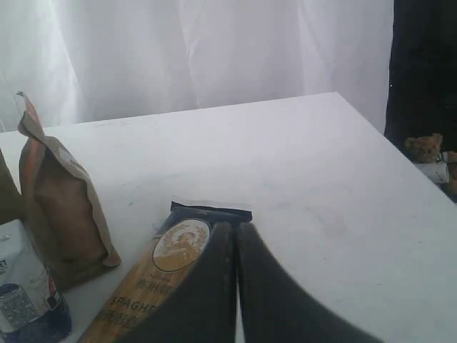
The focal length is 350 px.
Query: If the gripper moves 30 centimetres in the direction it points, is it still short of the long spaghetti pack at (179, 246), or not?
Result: No
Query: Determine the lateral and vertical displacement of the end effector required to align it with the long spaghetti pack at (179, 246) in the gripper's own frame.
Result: Left: 4.7 centimetres, down: 13.1 centimetres
